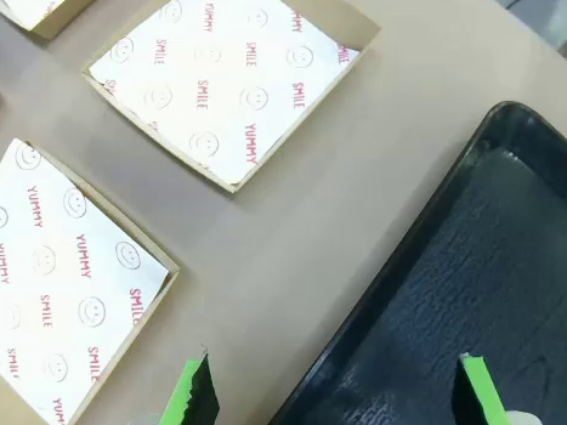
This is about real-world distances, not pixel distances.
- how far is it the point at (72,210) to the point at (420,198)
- 210 mm.
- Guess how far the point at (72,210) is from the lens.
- 241 mm.
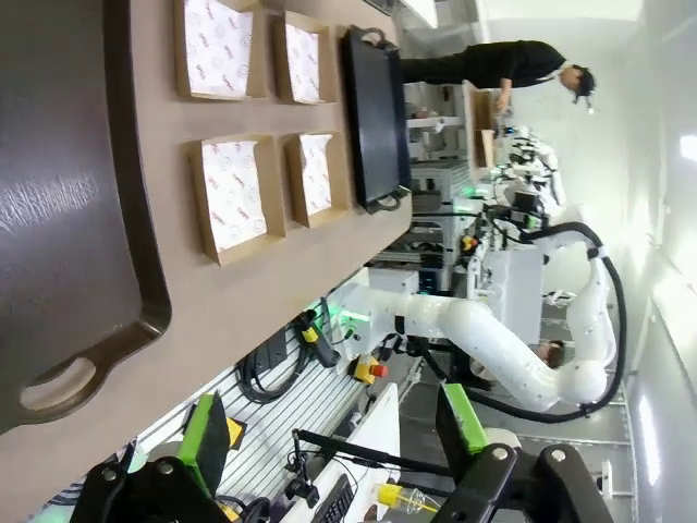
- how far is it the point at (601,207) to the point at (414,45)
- 2892 mm.
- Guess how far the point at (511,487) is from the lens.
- 87 mm.
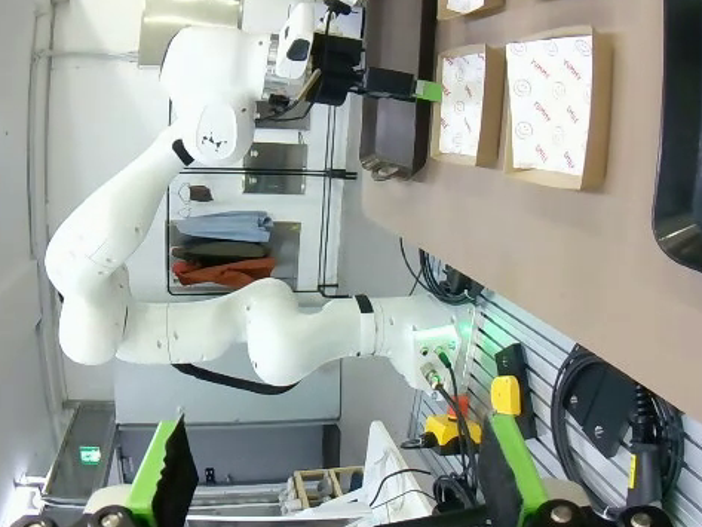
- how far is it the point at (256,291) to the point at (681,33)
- 782 mm.
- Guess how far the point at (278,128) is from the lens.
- 4321 mm.
